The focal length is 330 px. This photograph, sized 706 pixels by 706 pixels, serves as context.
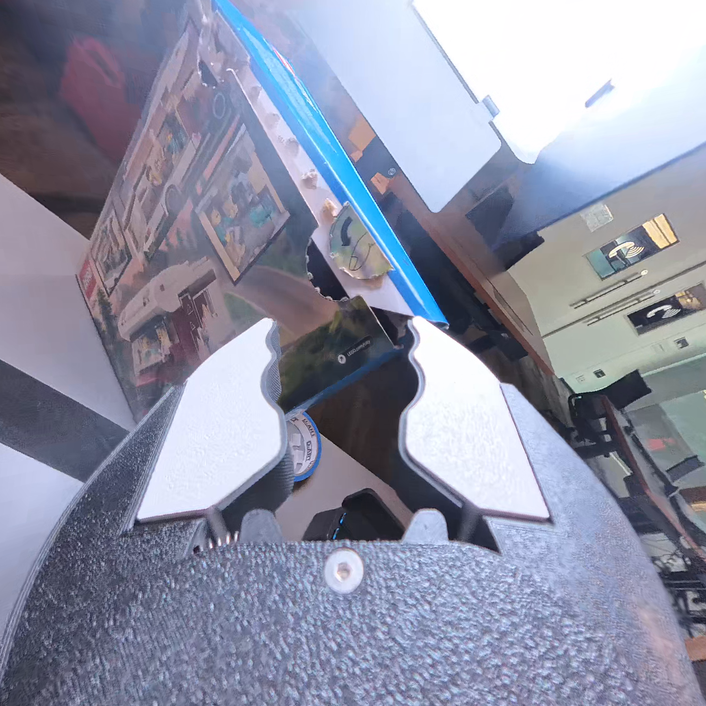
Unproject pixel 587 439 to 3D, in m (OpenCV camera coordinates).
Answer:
(2.257, 0.834, 3.252)

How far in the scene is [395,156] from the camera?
23.5 cm

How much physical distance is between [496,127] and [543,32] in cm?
6.3

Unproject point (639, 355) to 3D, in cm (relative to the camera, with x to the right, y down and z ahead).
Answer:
(410.1, 3.4, 481.5)

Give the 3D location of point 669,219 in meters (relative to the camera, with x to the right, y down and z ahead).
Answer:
(3.483, -1.463, 3.661)

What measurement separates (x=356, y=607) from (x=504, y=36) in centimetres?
28.7

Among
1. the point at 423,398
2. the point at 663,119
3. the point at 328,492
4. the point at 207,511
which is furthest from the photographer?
the point at 328,492

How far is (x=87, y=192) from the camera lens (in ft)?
3.744

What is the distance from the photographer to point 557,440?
3.06 inches

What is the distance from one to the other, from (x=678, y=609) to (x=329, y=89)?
5667mm

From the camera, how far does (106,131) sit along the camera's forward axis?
1206mm

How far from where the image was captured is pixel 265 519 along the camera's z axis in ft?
0.197

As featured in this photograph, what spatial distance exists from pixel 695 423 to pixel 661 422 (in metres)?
0.331

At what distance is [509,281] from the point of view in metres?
1.973

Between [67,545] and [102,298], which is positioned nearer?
[67,545]

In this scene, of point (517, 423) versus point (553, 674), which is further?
point (517, 423)

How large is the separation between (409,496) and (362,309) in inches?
3.33

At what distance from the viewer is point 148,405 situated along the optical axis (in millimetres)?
264

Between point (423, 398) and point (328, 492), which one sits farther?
point (328, 492)

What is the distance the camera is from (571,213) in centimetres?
15.4

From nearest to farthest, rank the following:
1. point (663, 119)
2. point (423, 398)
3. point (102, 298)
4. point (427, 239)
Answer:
point (423, 398) → point (663, 119) → point (102, 298) → point (427, 239)

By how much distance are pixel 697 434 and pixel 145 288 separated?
6.535 m

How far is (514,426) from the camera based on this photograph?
0.081 metres
